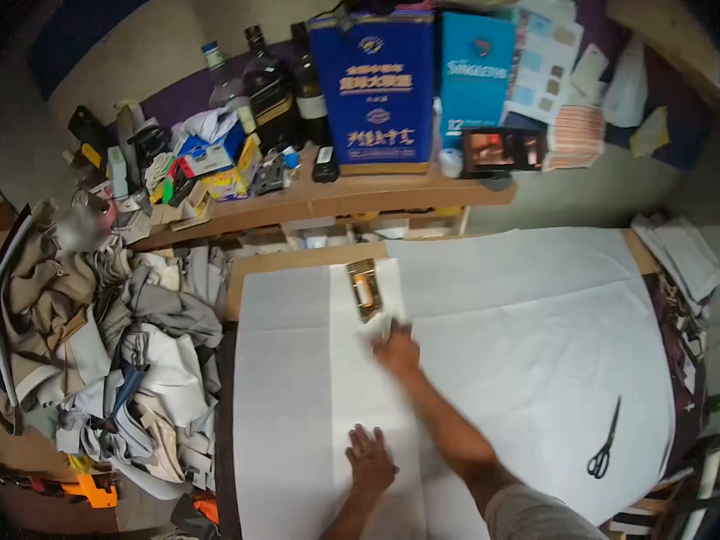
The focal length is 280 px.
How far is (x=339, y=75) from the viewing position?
0.32 metres

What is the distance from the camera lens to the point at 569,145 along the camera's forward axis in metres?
0.55

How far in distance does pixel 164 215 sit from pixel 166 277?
21.4cm

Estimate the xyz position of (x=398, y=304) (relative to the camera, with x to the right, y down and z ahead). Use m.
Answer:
(0.099, 0.090, 0.710)

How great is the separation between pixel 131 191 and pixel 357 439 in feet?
2.52

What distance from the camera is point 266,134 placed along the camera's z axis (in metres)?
0.57

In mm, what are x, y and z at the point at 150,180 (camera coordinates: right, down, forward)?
(-425, -186, 421)

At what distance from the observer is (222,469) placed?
532 millimetres

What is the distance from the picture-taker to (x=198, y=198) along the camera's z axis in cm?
45.2

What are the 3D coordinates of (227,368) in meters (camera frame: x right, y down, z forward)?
(-0.372, 0.274, 0.677)

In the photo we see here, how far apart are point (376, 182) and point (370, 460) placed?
566mm

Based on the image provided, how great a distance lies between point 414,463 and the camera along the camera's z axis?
0.50 metres

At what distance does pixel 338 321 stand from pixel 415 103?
534 mm

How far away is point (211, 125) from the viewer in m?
0.37

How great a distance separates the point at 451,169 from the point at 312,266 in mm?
488

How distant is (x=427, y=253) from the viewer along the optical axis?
2.511 feet

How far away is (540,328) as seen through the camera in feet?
2.04
